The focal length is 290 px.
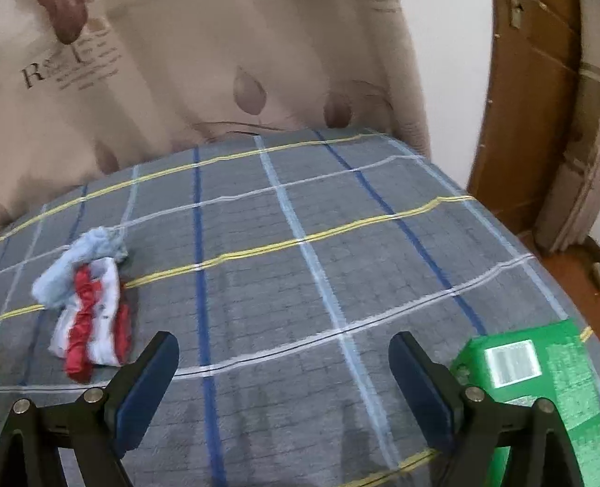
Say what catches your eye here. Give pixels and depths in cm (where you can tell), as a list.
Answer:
- sock (97,317): 18.9 cm
- blue cloth (71,270): 21.8 cm
- wooden door (533,79)
- beige curtain (192,56): 34.5 cm
- green box (571,378)

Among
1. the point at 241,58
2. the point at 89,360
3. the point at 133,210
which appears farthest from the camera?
the point at 241,58

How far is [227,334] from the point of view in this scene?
8.10 inches

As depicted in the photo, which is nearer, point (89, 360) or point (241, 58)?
point (89, 360)

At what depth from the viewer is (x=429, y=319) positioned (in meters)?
0.201

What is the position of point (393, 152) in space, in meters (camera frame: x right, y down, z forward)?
(0.141, -0.137, 0.401)

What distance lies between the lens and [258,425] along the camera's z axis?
0.151m

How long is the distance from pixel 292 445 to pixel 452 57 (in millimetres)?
707

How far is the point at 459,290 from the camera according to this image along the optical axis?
0.218 meters

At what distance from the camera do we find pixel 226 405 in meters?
0.162

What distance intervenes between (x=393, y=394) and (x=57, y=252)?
1.420ft

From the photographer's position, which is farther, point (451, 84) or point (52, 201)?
point (451, 84)

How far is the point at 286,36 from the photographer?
0.366 meters

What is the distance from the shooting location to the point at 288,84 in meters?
0.427

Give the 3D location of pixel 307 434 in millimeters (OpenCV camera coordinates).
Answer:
(6, 115, 146)

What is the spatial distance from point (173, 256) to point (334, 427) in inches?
8.69

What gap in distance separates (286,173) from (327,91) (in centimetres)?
20.1

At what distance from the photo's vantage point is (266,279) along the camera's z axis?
24.5 cm
